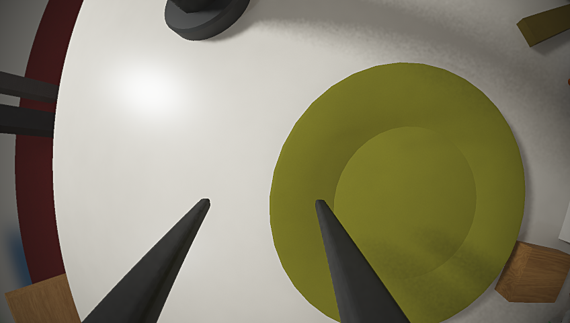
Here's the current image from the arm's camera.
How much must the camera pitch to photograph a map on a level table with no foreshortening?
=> 13°
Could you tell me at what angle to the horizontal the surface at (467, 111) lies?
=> 19°
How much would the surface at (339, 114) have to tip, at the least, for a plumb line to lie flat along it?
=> 71°
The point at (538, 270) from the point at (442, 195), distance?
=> 124 mm
